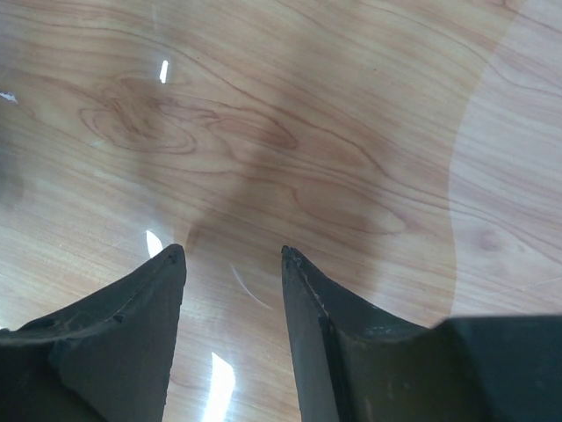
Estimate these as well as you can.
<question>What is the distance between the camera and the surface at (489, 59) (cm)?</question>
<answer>12.5</answer>
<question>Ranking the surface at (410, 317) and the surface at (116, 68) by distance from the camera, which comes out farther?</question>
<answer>surface at (410, 317)</answer>
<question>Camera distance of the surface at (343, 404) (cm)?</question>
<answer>6.3</answer>
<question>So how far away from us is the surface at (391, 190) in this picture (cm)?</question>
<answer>14.2</answer>
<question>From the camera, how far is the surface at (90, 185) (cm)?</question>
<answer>14.6</answer>
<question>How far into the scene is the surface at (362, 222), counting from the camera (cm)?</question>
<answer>14.7</answer>
